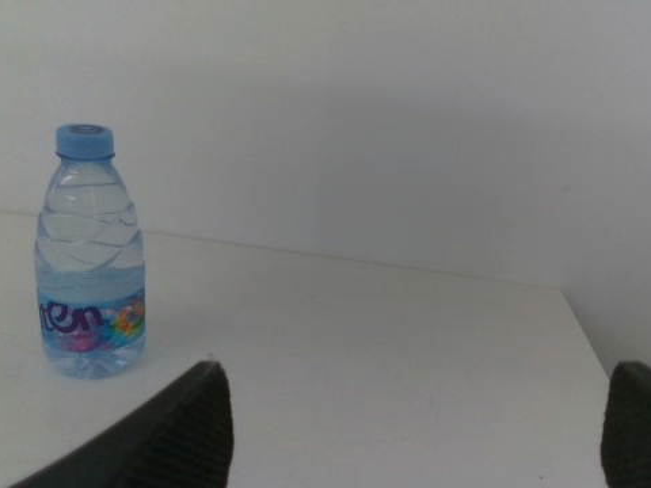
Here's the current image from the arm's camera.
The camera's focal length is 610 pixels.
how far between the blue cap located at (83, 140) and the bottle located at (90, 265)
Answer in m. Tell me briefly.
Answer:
Estimated: 0.077 m.
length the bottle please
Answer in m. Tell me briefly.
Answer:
It's 0.165 m long.
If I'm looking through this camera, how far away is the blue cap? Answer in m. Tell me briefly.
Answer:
Roughly 0.367 m from the viewpoint.
